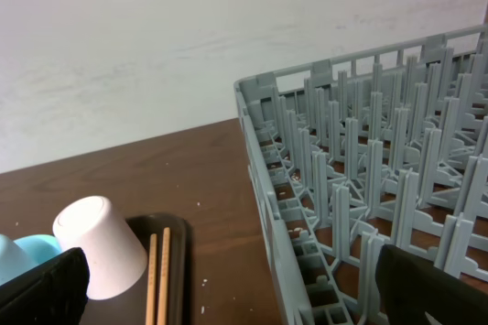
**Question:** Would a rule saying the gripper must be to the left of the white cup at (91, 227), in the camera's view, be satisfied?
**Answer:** no

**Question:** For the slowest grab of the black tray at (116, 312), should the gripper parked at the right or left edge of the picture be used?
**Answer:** right

